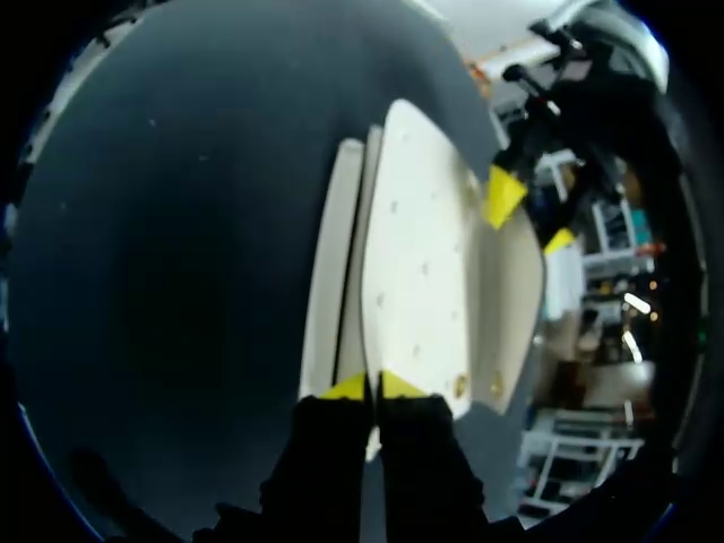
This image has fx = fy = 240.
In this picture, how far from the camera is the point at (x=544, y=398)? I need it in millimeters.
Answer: 2650 mm or so.
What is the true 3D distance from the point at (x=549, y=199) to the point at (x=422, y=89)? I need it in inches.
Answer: About 113.1 in apart.
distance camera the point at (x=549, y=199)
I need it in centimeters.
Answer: Looks like 218.2 cm.
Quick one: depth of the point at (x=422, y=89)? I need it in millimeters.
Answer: Looks like 257 mm.
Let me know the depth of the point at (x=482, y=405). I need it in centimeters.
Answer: Close to 25.0 cm.
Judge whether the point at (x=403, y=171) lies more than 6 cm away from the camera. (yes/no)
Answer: yes
